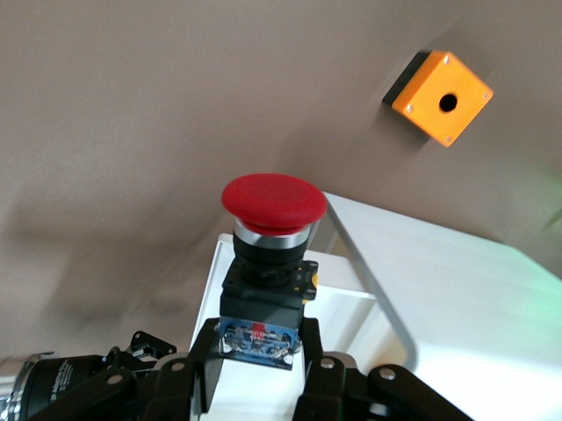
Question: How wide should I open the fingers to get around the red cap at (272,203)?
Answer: approximately 3.8 centimeters

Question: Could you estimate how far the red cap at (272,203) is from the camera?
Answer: approximately 12.3 centimeters

